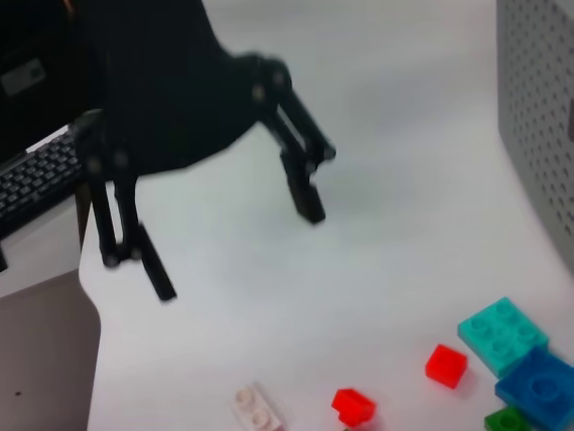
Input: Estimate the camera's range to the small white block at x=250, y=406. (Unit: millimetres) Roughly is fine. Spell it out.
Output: three hundred twenty-six millimetres
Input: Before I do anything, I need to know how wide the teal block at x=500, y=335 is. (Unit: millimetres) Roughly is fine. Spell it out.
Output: thirty-two millimetres
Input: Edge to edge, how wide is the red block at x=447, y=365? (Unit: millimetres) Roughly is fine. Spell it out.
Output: seventeen millimetres
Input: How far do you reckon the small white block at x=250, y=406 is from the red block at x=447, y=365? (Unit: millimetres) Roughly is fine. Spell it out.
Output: one hundred four millimetres
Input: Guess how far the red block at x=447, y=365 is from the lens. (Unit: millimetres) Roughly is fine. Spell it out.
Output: three hundred three millimetres
